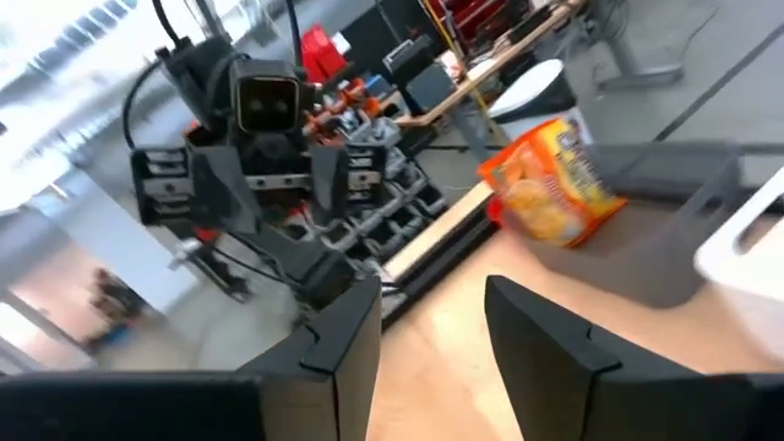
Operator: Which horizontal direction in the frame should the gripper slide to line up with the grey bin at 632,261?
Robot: right
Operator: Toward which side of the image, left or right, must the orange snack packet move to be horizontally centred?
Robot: left
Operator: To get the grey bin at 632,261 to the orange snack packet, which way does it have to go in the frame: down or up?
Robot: up
